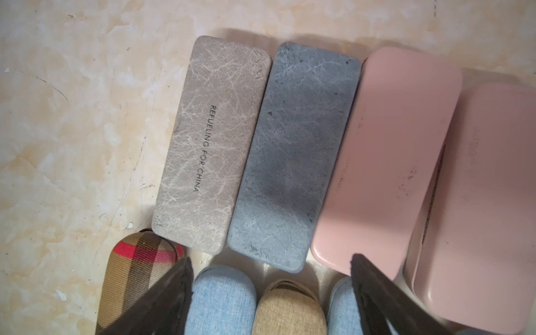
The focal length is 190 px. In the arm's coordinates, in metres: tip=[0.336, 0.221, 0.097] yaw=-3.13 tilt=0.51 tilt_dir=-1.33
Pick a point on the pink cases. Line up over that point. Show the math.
Pink cases: pixel (391, 162)
Going straight down, the gripper lands at: (278, 235)
Gap right in the picture ≈ 0.088 m
Gap up in the picture ≈ 0.056 m
Picture right, in the arm's axes = (cos(yaw), sin(yaw)) = (cos(-3.13), sin(-3.13)) = (-1.000, -0.012)
Picture up, in the arm's axes = (-sin(yaw), cos(yaw)) = (0.012, -1.000)
Move = gap right * picture right + gap up * picture up = 0.088 * (-1.000, -0.012) + 0.056 * (0.012, -1.000) = (-0.087, -0.057) m
Target = tip + move = (0.336, 0.221) + (-0.087, -0.057) = (0.249, 0.164) m
Length of the move = sqrt((-0.087)^2 + (-0.057)^2) = 0.104 m
Lined up before the move (within 0.02 m)? 0.104 >= 0.02, so no
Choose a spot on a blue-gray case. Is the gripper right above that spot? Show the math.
Blue-gray case: pixel (290, 162)
Going straight down, the gripper lands at: (278, 235)
Gap right in the picture ≈ 0.010 m
Gap up in the picture ≈ 0.055 m
Picture right, in the arm's axes = (cos(yaw), sin(yaw)) = (cos(-3.13), sin(-3.13)) = (-1.000, -0.012)
Picture up, in the arm's axes = (-sin(yaw), cos(yaw)) = (0.012, -1.000)
Move = gap right * picture right + gap up * picture up = 0.010 * (-1.000, -0.012) + 0.055 * (0.012, -1.000) = (-0.009, -0.055) m
Target = tip + move = (0.336, 0.221) + (-0.009, -0.055) = (0.327, 0.166) m
Length of the move = sqrt((-0.009)^2 + (-0.055)^2) = 0.056 m
Lined up (within 0.02 m)? 0.056 >= 0.02, so no
